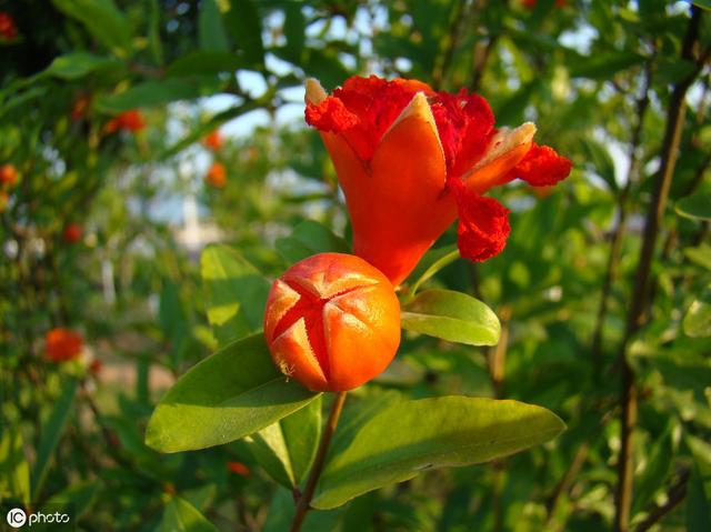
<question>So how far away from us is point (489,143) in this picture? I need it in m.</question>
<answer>Somewhere near 0.139 m.</answer>
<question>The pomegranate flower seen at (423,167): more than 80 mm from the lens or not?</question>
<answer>yes</answer>
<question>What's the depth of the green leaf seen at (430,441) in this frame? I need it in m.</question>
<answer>I'd estimate 0.138 m.</answer>
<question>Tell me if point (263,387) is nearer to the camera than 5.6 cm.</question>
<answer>no</answer>
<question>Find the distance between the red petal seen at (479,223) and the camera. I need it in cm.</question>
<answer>About 13.3 cm.</answer>
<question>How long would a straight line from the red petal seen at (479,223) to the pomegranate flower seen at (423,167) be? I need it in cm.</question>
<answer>About 1.1 cm apart.</answer>
